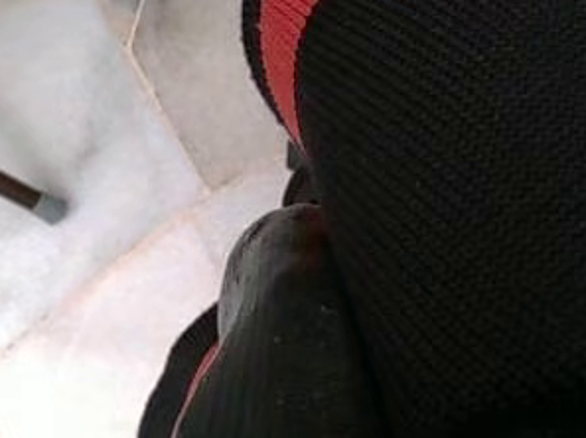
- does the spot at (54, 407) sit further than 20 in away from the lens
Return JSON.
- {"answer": true}
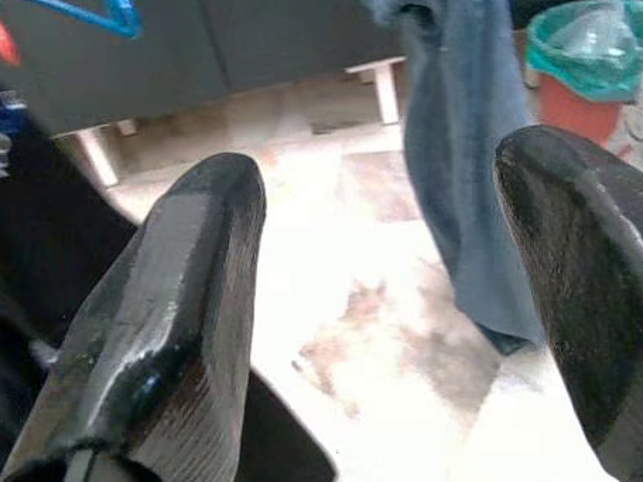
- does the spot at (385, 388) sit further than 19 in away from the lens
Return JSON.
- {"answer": true}
